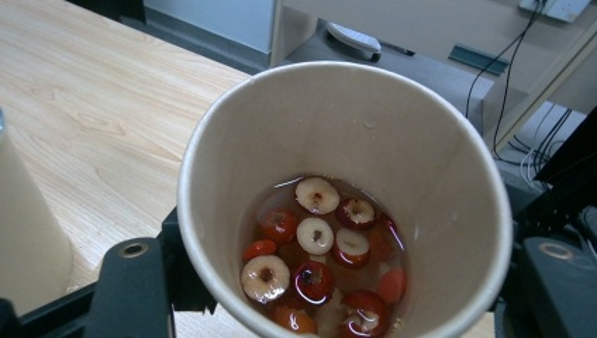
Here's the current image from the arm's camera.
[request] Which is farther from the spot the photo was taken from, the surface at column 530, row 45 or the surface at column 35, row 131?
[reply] surface at column 530, row 45
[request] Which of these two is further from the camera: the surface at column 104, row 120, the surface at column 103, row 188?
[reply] surface at column 104, row 120
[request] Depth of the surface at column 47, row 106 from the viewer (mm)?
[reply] 328
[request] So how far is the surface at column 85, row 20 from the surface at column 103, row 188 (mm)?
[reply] 349
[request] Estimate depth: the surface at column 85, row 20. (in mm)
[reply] 466
